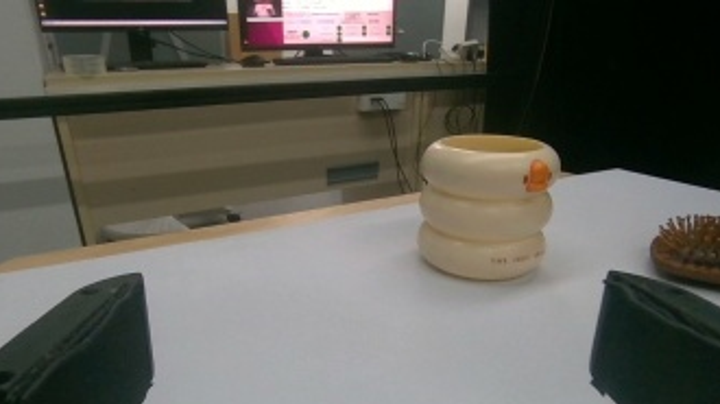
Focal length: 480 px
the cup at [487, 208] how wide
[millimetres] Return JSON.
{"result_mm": 98}
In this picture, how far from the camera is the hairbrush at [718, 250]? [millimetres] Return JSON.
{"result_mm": 355}
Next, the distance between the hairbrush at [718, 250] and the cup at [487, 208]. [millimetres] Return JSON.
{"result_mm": 182}
